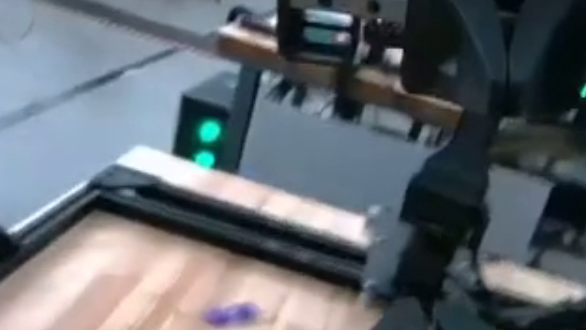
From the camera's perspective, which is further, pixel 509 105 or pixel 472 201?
pixel 472 201

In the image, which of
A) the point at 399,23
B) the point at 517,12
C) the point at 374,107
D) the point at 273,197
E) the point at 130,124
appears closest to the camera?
the point at 517,12

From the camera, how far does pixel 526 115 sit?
20.1cm

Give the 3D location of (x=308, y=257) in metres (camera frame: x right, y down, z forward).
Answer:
(0.019, 0.103, 0.669)

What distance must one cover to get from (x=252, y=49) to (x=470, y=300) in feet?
3.701

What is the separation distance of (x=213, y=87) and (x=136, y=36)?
2390 millimetres

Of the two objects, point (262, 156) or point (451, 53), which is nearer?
point (451, 53)

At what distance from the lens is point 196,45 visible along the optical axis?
182.81 inches

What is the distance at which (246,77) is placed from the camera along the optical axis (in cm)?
170.6

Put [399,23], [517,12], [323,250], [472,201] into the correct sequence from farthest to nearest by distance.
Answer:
[323,250] > [472,201] > [399,23] > [517,12]

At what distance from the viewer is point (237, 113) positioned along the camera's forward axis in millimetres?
1740

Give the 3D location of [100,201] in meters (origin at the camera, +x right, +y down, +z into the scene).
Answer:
(-0.204, 0.042, 0.688)

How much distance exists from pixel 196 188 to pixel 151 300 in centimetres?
22.2

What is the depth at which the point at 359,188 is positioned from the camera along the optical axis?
1.606 m

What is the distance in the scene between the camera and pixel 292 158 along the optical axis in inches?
65.09

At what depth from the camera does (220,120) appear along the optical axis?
219.3 centimetres

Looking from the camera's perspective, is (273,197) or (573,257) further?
(573,257)

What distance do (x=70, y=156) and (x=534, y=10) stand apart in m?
2.706

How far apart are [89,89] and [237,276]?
3068mm

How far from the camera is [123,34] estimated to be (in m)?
4.473

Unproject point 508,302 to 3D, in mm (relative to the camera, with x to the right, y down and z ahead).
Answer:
(245, 157, 656)

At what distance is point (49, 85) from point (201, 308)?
10.077 feet

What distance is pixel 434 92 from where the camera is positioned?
0.810 ft
